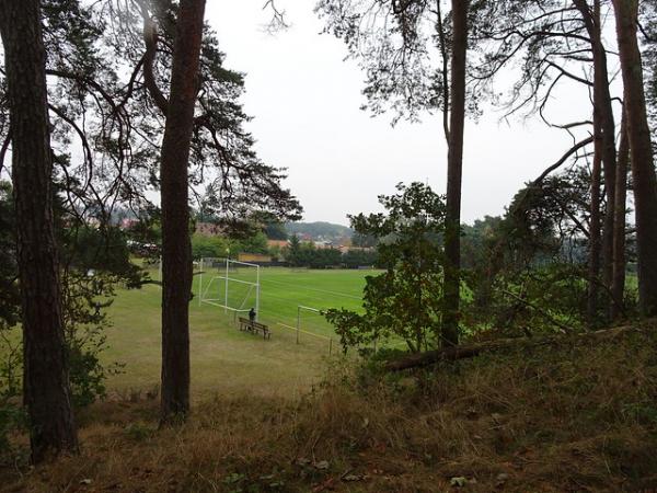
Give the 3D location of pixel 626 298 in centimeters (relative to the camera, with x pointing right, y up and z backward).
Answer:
(459, -80, -705)

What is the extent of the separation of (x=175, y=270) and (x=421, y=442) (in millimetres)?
3891

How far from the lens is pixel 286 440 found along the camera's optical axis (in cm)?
298

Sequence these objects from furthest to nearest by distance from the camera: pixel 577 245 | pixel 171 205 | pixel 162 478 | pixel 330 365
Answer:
1. pixel 577 245
2. pixel 171 205
3. pixel 330 365
4. pixel 162 478

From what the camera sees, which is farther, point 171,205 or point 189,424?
point 171,205

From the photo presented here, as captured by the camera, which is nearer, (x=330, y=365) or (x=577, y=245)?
(x=330, y=365)

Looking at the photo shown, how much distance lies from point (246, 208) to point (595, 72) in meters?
7.39

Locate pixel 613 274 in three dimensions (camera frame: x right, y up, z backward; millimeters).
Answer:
(4521, -443, -7266)

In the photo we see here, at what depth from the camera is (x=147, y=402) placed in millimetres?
9633

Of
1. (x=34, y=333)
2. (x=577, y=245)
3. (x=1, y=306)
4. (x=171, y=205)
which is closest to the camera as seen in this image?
(x=34, y=333)

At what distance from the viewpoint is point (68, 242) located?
26.9 ft

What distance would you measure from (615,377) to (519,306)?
7.70 ft

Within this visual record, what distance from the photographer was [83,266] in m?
8.66

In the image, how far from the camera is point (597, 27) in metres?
8.42

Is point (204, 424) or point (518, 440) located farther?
point (204, 424)

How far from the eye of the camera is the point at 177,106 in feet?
18.3

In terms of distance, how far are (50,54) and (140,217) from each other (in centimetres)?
327

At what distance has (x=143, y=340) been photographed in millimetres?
19406

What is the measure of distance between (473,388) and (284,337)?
1812cm

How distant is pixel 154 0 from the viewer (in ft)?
22.1

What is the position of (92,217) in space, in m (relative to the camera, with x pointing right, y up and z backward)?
(-4.44, 0.55, -8.62)

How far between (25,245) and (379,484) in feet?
10.8

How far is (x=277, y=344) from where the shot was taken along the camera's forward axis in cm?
1969
